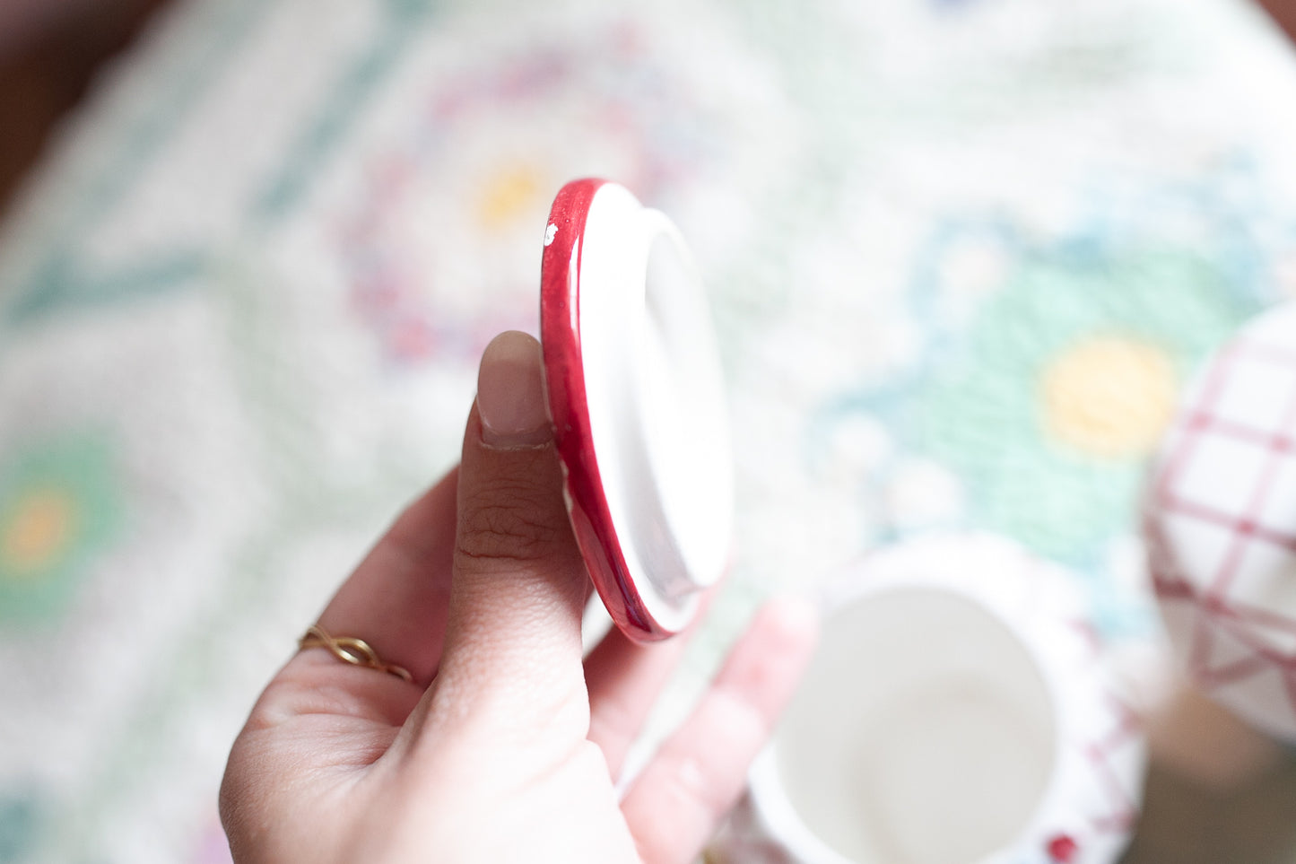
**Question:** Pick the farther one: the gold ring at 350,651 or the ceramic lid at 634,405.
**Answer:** the gold ring

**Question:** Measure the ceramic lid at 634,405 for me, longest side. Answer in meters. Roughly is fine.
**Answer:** 0.07 m

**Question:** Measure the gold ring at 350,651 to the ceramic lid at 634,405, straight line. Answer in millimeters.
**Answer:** 91 mm

